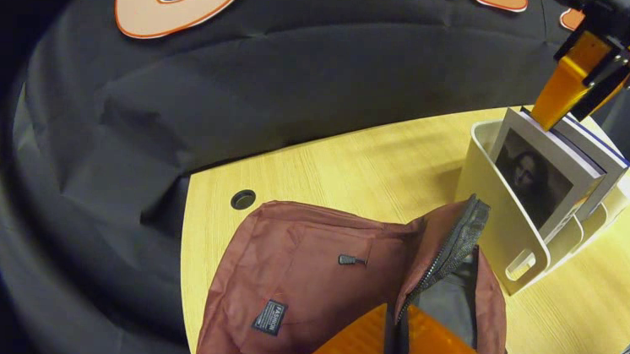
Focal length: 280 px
**Question:** Less than 6cm from the camera: is that where the spot at pixel [380, 313] is? Reply YES or NO.
**Answer:** NO.

**Question:** Between the spot at pixel [536, 87] and the spot at pixel [583, 182], which is at greater depth?
**Answer:** The spot at pixel [536, 87].

**Question:** Is it the spot at pixel [429, 13] or the spot at pixel [435, 81] that's farther from the camera?
**Answer:** The spot at pixel [435, 81].

**Question:** Give the depth of the spot at pixel [595, 329] relative to the camera.
**Answer:** 18.6cm.

**Question:** How far off is the spot at pixel [250, 110] from whoever took this picture?
**Answer:** 51.9cm.

